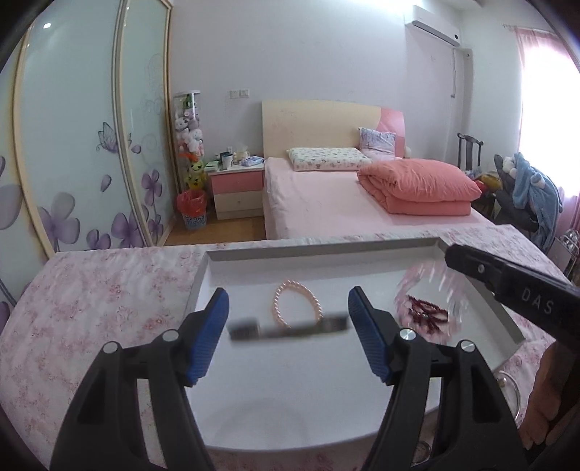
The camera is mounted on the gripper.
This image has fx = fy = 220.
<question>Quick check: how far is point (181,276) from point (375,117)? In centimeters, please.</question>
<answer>Around 227.1 centimeters.</answer>
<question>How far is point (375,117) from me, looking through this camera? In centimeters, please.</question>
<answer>Around 187.8 centimeters.</answer>
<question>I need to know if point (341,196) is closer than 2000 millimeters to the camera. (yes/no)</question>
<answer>Yes.</answer>
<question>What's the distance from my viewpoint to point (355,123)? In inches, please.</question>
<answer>Around 74.6 inches.</answer>
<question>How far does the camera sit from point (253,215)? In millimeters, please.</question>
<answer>Around 1948 millimeters.</answer>
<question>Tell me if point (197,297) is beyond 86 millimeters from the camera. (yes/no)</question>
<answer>Yes.</answer>
